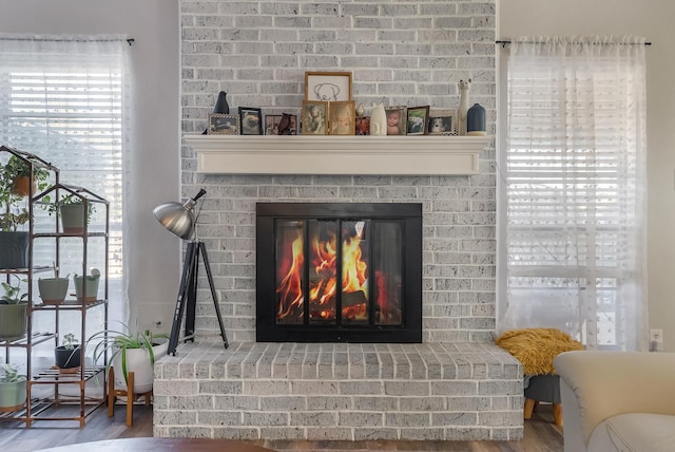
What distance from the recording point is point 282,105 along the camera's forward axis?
2809 mm

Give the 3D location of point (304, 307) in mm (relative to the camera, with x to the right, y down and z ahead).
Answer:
(-196, 483, 2799)

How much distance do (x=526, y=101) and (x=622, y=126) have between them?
1.95ft

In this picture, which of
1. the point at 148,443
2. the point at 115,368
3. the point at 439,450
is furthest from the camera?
the point at 115,368

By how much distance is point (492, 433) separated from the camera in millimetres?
2391

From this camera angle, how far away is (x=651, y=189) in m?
2.96

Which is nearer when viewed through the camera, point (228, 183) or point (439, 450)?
point (439, 450)

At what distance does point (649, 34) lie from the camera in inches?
116

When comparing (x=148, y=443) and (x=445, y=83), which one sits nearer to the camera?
(x=148, y=443)

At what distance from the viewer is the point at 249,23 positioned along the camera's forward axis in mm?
2785

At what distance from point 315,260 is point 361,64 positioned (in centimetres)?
118

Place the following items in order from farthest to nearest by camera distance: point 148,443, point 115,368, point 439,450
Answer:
point 115,368
point 439,450
point 148,443

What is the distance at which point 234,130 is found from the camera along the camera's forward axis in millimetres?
2686

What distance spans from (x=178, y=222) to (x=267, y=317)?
29.8 inches

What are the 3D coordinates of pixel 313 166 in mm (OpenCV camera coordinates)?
(-134, -336, 2674)

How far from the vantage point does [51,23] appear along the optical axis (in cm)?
294

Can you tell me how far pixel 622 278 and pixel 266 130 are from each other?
2341mm

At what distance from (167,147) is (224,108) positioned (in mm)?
542

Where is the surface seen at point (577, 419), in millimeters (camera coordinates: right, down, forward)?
(836, 674, 1650)

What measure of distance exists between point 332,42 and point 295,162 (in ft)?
2.48

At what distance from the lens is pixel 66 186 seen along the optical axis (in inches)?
104

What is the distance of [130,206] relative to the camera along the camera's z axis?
2947mm

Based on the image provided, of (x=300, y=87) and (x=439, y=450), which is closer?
(x=439, y=450)
